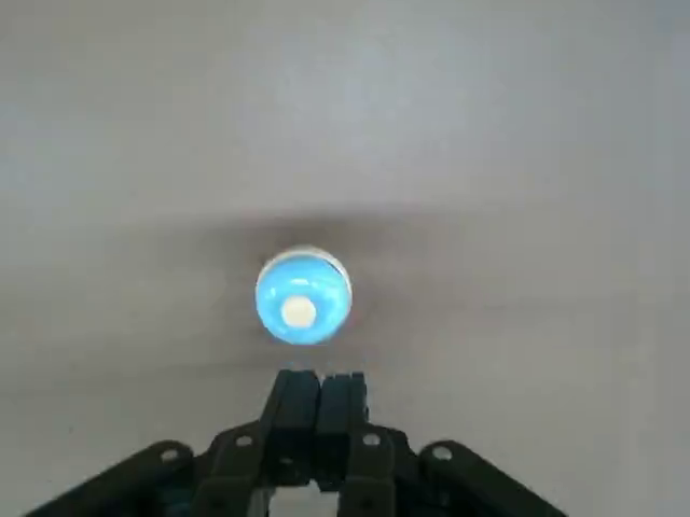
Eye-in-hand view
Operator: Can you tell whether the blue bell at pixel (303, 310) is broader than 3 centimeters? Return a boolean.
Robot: True
